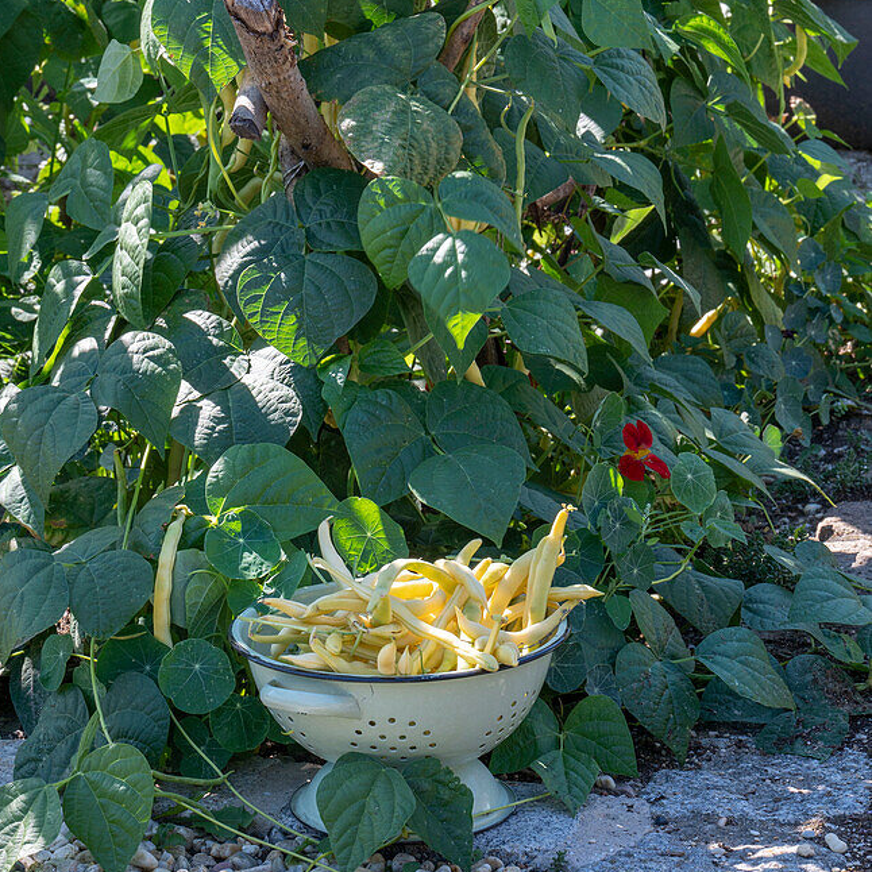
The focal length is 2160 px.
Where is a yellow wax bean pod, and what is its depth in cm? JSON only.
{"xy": [166, 578], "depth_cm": 182.8}
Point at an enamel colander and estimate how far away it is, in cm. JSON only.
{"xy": [400, 713], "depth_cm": 170.3}
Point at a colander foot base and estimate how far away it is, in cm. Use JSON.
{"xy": [467, 771], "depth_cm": 180.5}
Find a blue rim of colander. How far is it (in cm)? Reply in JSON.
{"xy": [382, 679], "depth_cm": 168.4}
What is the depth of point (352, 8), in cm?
191.7
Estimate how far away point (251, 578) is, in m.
1.769
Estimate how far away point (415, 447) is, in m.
1.825
